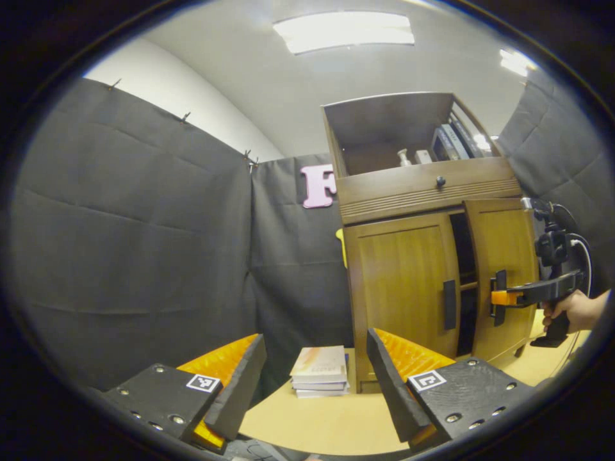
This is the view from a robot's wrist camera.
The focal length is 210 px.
**What's the distance to pixel <229, 164> from the camera position?**
approximately 1.334 m

**How far is pixel <442, 199> from me, looking through this camera?**
approximately 0.493 m

**2 m — is pixel <304, 186> closer than that to the camera? Answer yes or no.**
yes

**How far away from the viewer does pixel <309, 338> sit?**
approximately 1.101 m

